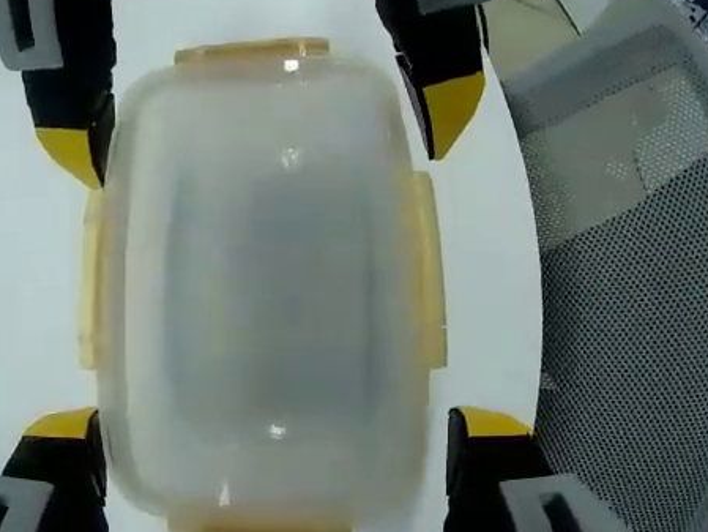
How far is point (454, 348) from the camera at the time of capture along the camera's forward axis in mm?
176

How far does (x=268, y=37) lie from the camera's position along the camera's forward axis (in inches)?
7.35

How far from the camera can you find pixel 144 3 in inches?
6.98

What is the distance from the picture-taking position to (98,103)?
7.0cm

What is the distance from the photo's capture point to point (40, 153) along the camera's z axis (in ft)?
0.48

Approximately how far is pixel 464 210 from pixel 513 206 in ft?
0.13

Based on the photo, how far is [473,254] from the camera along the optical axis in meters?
0.18

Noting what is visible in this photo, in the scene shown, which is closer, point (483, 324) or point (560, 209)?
point (483, 324)

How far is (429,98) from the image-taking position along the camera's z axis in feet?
0.29

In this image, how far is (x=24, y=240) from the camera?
0.456ft

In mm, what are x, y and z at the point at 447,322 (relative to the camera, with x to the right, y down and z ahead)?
(52, 31, 177)

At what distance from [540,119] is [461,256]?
142 mm

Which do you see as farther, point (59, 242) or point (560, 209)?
point (560, 209)

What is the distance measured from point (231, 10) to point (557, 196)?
0.941 feet

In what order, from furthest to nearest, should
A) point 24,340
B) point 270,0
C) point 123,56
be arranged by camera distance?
1. point 270,0
2. point 123,56
3. point 24,340

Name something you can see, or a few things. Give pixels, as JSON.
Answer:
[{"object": "clear container", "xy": [264, 284]}]

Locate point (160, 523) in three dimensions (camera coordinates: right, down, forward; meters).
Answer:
(-0.107, 0.160, 0.131)

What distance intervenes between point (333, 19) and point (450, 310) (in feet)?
0.70
